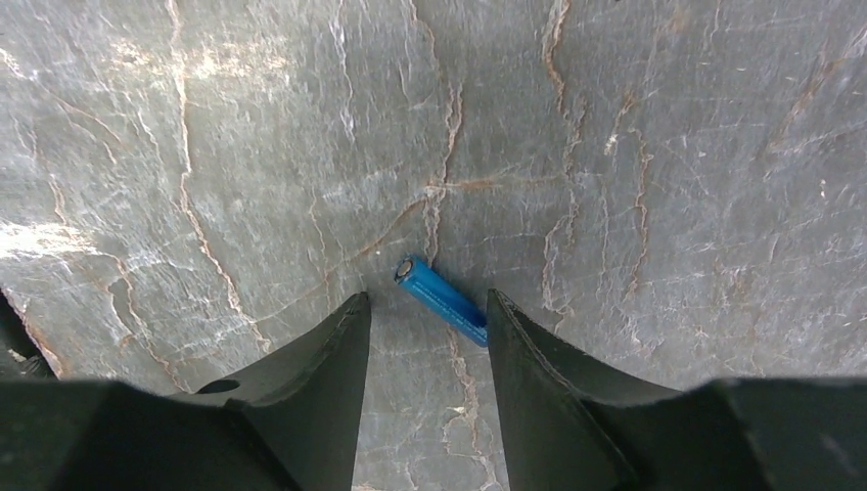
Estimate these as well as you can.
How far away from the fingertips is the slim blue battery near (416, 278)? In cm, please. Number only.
1.5
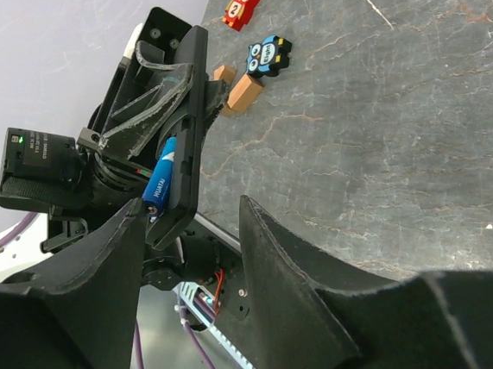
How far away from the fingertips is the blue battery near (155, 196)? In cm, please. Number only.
1.7
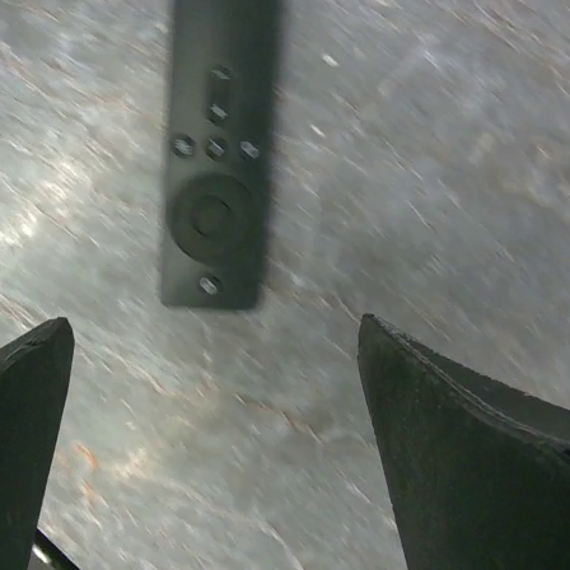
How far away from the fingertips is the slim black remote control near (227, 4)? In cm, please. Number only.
11.9
